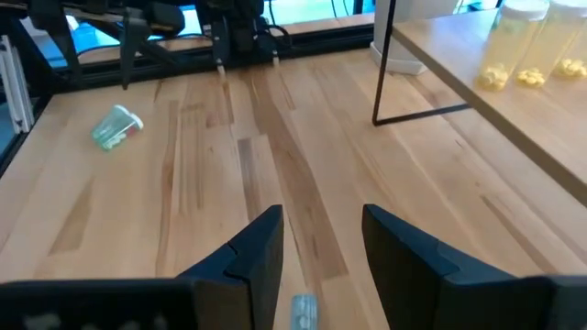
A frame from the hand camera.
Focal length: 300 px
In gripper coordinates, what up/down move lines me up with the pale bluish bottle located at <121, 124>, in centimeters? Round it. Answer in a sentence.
For the arm to point straight at the pale bluish bottle located at <121, 124>, its up/down shift in the tool frame is 4 centimeters down.
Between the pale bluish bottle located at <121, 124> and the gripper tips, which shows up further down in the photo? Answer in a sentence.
In the photo, the gripper tips appear further down.
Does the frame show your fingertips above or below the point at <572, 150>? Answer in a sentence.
The fingertips appear below the point at <572, 150> in the frame.
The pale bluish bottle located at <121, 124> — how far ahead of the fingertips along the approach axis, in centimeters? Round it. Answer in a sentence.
The fingertips would come level with the pale bluish bottle located at <121, 124> after a forward move of 34 centimeters.
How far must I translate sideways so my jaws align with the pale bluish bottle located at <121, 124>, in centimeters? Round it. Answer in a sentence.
The left/right gap between the gripper fingers and the pale bluish bottle located at <121, 124> measures 28 centimeters to the left.
